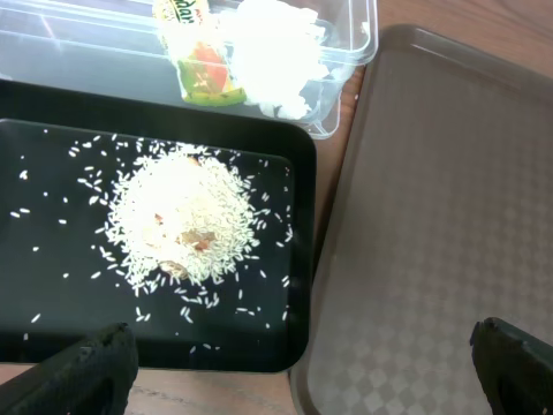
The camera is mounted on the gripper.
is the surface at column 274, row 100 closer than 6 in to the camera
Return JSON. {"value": false}
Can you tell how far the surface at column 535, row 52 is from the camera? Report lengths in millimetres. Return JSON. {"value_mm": 437}
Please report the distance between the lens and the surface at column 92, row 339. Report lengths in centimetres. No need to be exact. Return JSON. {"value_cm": 8}
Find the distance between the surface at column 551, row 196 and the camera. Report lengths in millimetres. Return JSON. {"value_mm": 366}
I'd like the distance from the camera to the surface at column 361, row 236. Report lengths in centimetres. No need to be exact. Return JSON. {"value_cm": 32}
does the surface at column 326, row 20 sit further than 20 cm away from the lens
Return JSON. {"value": true}
